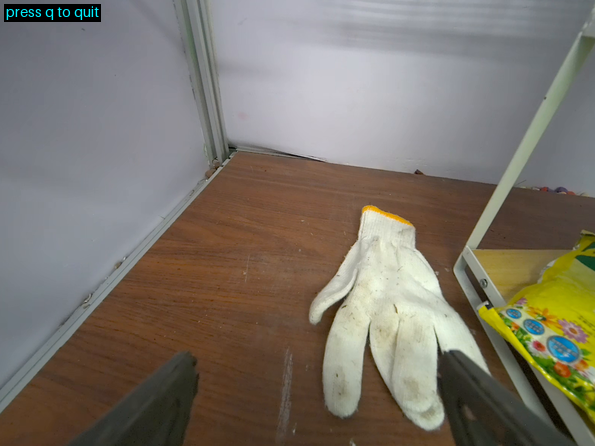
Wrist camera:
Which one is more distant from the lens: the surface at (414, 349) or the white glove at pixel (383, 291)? the white glove at pixel (383, 291)
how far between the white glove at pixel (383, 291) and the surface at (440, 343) 5.5cm
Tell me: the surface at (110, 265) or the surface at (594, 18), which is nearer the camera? the surface at (594, 18)
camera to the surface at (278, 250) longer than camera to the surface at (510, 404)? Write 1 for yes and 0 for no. 1
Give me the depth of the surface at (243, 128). 47.3cm
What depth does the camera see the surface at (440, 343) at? 19.6cm
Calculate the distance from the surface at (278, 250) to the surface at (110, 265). 20.6cm
